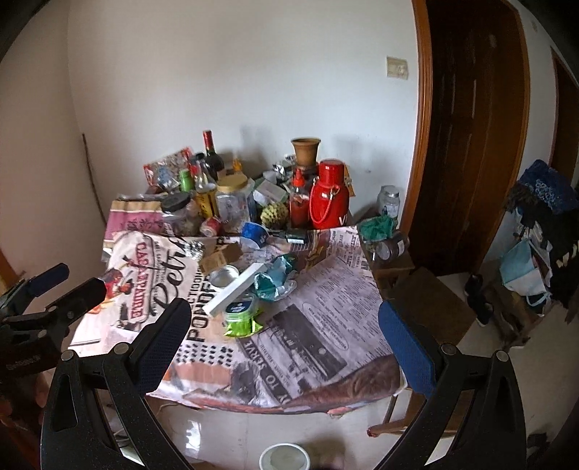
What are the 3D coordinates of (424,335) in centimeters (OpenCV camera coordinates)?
(5.9, 4.0, 7.2)

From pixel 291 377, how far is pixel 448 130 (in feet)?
5.930

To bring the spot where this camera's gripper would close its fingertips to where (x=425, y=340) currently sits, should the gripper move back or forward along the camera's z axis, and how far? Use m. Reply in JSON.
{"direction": "back", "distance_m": 0.059}

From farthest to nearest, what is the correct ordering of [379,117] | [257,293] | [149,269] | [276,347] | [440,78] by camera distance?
[440,78] → [379,117] → [149,269] → [257,293] → [276,347]

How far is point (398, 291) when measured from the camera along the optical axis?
28.98 inches

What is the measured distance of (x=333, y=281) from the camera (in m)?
0.473

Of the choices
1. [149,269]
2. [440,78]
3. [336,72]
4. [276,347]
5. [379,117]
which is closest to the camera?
[276,347]

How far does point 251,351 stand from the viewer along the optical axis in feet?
1.170

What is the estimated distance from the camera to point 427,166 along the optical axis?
59.72 inches

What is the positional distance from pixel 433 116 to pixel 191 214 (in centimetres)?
181.6

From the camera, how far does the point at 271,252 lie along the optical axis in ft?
1.863

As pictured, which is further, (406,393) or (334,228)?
(406,393)

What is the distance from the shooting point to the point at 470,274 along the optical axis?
122.0 centimetres

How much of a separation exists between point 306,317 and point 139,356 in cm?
37.6

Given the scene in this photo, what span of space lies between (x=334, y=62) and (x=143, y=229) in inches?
33.61

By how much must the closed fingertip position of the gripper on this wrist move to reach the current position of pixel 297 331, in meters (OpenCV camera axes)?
(0.026, 0.133, 0.255)

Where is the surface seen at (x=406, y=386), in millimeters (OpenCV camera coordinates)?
(206, 245, 268)

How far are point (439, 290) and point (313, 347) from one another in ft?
2.183

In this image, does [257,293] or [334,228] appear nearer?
[257,293]

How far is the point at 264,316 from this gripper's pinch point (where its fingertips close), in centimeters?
31.2

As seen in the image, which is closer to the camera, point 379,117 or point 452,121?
point 379,117

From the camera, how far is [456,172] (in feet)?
4.021

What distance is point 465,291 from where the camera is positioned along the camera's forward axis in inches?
43.11

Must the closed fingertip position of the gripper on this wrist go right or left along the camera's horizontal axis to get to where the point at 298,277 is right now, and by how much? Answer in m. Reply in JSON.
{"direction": "right", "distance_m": 0.035}

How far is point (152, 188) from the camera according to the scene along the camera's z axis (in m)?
0.780

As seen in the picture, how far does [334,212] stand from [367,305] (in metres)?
0.240

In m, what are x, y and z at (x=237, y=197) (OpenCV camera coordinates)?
(-0.121, -0.113, 0.580)
